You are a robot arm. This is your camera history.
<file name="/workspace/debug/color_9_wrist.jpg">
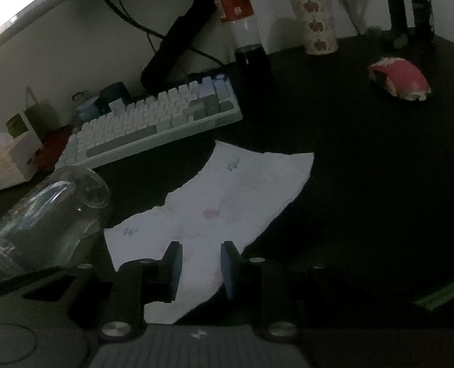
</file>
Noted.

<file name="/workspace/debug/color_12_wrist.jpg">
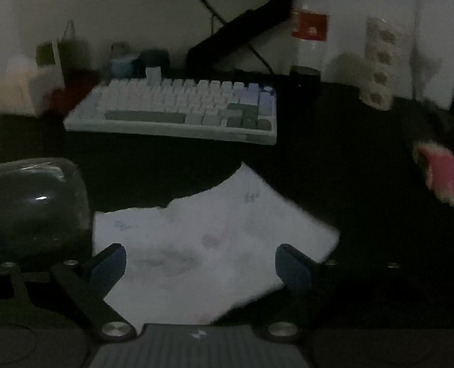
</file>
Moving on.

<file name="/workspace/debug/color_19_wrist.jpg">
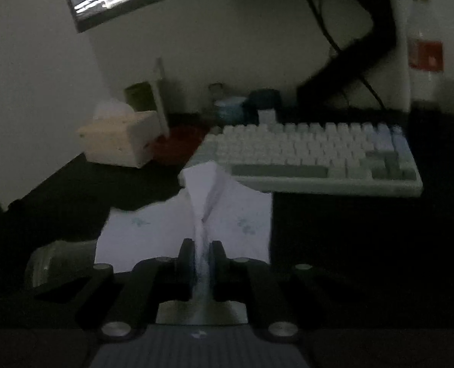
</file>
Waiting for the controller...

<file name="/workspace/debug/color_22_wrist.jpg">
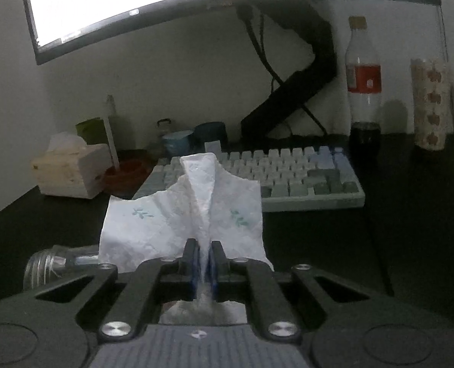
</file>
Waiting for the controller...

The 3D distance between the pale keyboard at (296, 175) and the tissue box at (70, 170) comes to 35.3 cm.
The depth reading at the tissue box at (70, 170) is 41.9 cm.
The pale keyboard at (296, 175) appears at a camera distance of 36.9 cm.
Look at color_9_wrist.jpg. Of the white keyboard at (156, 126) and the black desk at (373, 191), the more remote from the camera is the white keyboard.
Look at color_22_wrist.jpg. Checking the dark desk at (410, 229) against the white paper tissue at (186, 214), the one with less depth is the white paper tissue.
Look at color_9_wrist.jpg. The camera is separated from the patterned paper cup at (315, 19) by 42.7 cm.
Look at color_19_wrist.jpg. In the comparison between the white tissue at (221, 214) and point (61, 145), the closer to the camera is the white tissue at (221, 214).
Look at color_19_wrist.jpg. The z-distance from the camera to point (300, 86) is 51.6 cm.
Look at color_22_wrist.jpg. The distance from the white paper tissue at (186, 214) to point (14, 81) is 81.4 cm.
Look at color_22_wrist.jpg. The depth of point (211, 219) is 14.6 cm.
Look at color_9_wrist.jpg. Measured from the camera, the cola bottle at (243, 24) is 43.1 cm away.
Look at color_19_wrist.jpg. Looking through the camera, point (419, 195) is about 27.2 cm away.
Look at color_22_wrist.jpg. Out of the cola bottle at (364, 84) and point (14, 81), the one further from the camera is point (14, 81).
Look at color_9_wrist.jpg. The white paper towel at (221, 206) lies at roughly 24.7 cm from the camera.
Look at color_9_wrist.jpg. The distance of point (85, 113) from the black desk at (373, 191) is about 52.2 cm.
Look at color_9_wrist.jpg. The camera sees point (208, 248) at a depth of 21.5 cm.
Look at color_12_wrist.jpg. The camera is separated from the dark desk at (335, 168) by 31.7 cm.
